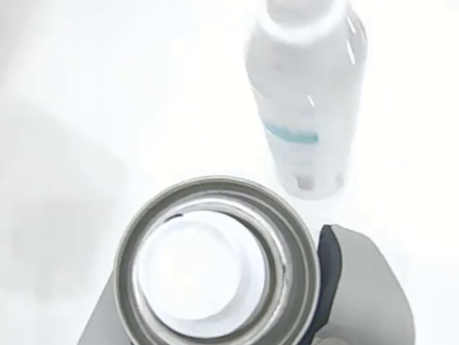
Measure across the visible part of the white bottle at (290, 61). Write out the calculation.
True size ≈ 3.8 cm
Endpoints: (245, 54), (364, 73)
Apparent size = √((364 − 245)² + (73 − 54)²) = 121 px
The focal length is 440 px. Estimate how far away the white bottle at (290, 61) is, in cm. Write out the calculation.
Depth = focal length × true size ÷ apparent size = 440 × 3.8 ÷ 121 = 13.8 cm
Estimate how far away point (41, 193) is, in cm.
25.7
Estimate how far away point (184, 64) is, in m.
0.251
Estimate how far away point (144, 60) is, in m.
0.257
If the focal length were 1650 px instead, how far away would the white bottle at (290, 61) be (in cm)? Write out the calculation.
Depth = focal length × true size ÷ apparent size = 1650 × 3.8 ÷ 121 = 51.8 cm
